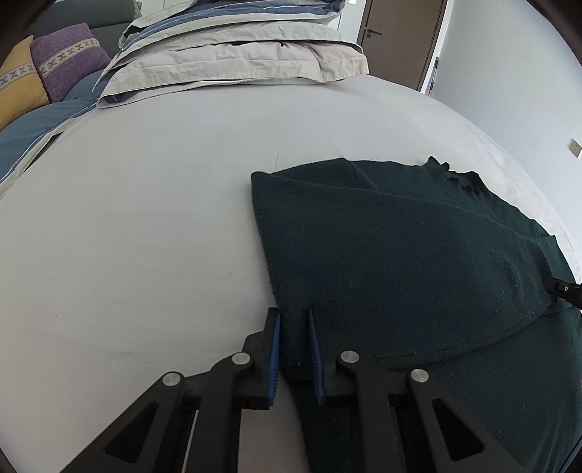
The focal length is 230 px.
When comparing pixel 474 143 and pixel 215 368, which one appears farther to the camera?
pixel 474 143

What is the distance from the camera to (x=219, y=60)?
1.317ft

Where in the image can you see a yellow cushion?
(12,83)

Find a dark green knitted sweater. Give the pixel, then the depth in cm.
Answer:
(396, 253), 13.9 cm

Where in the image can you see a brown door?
(399, 34)

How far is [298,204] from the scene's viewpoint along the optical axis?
6.31 inches

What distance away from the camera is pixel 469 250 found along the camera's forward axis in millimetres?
146

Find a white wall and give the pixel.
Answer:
[517, 87]

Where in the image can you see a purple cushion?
(68,57)

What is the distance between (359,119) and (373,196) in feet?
0.826

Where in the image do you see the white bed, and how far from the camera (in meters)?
[139,227], 0.145 meters

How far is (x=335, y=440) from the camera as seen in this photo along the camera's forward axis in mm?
72

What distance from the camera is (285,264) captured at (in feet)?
0.425

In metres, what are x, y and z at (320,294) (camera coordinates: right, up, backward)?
(0.016, -0.031, -0.118)

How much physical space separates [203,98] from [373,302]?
1.470 ft

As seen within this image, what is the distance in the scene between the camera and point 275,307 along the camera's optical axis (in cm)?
11.1

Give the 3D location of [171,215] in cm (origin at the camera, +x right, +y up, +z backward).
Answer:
(-8.9, 1.7, -15.6)

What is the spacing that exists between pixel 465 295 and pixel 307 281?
111 millimetres

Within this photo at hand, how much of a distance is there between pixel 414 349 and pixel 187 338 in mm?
120

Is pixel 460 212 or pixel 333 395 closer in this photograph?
pixel 333 395

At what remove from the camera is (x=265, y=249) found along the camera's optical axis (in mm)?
139

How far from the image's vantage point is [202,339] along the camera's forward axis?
102 mm

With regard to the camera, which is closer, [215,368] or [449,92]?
[215,368]
